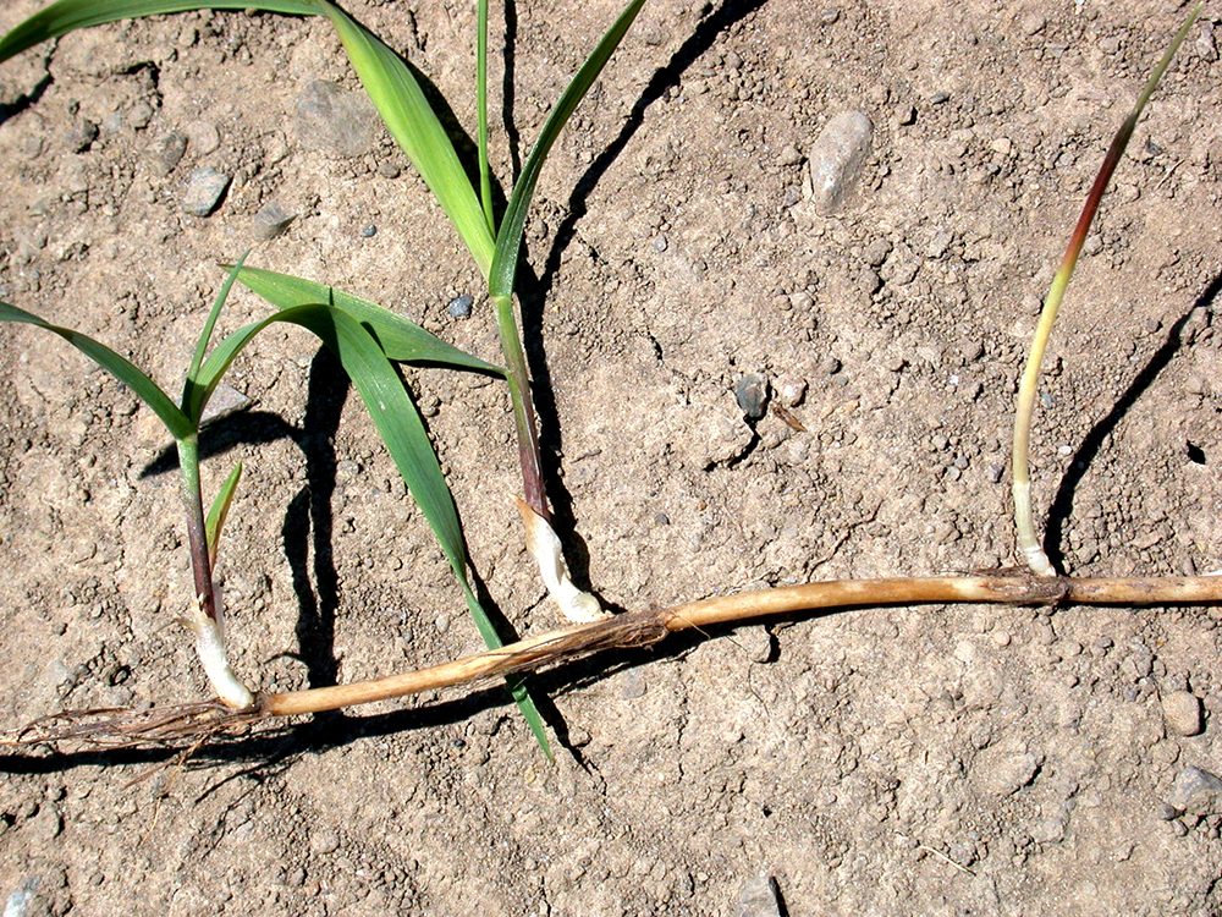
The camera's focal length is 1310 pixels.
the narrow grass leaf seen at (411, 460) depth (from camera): 18.2 cm
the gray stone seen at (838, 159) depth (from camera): 19.6 cm
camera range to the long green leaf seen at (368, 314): 19.1 cm
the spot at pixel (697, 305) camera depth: 19.5 cm
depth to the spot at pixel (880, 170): 19.7 cm
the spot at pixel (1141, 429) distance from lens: 19.1 cm
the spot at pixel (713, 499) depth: 19.0 cm
